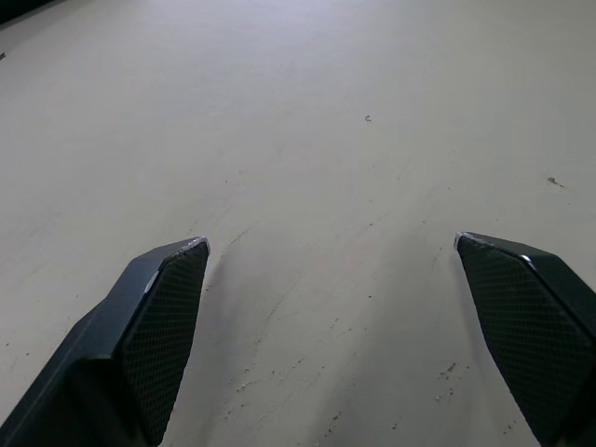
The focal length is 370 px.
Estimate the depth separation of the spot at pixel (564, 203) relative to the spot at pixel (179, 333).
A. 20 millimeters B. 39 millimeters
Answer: B. 39 millimeters
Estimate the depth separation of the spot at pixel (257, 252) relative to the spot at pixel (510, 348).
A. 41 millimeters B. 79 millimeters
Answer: A. 41 millimeters
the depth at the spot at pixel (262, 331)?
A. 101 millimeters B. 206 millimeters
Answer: A. 101 millimeters
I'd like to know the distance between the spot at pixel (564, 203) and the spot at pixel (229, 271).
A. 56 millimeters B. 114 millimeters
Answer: B. 114 millimeters
